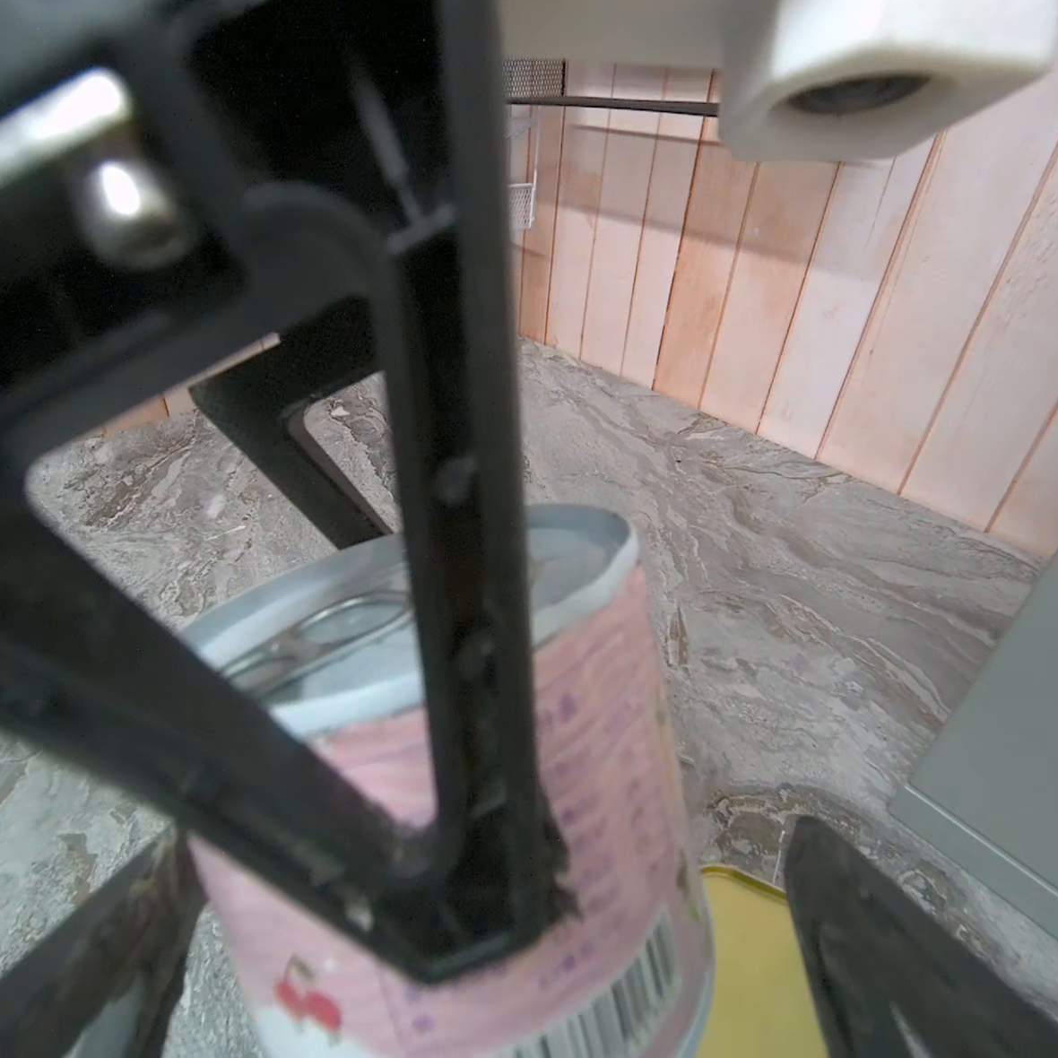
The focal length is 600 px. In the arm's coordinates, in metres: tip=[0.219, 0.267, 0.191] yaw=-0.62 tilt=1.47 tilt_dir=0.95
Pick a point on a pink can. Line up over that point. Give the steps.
Pink can: pixel (605, 992)
Going straight down, the gripper lands: below the picture
Error right in the picture ~ 0.014 m
Error up in the picture ~ -0.023 m, after correcting for the viewing angle (in raw pixels, the point is above the landing spot)
Picture right, in the arm's axes = (cos(yaw), sin(yaw)) = (cos(-0.62), sin(-0.62)) = (0.814, -0.581)
Picture up, in the arm's axes = (-sin(yaw), cos(yaw)) = (0.581, 0.814)
Move = error right * picture right + error up * picture up = 0.014 * (0.814, -0.581) + (-0.023) * (0.581, 0.814) = (-0.002, -0.027) m
Goal = tip + move = (0.219, 0.267) + (-0.002, -0.027) = (0.217, 0.240) m
Distance to move = sqrt((-0.002)**2 + (-0.027)**2) = 0.027 m
Lined up already (within 0.02 m)? 0.027 >= 0.02, so no
